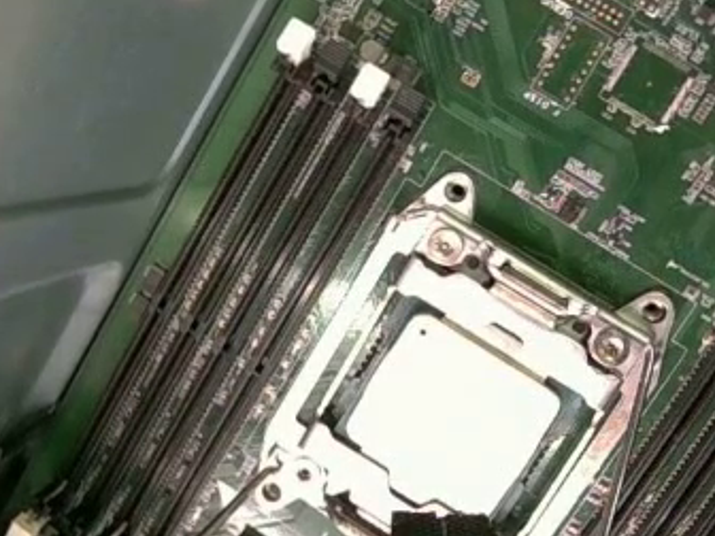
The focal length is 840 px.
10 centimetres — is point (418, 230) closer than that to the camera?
No.

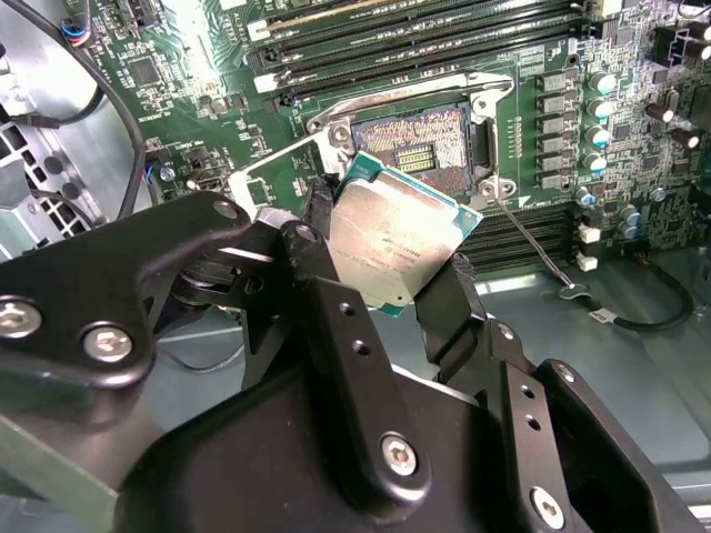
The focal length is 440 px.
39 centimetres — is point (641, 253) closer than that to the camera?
Yes.

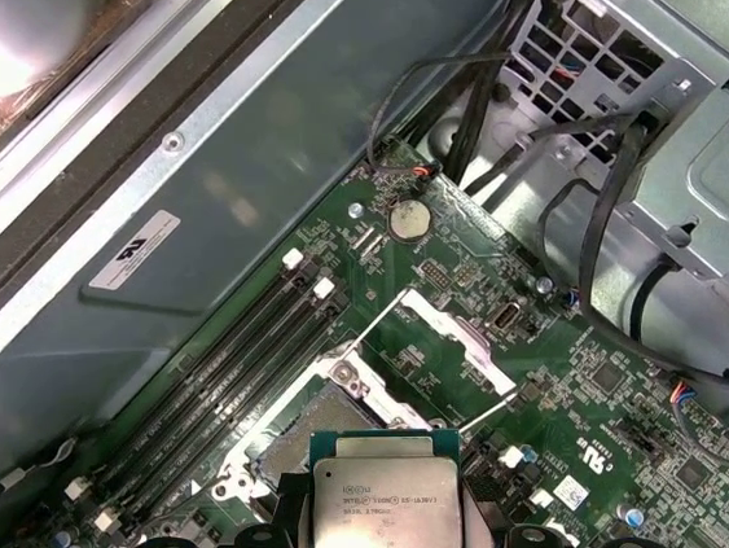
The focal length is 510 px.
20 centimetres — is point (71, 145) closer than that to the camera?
No.

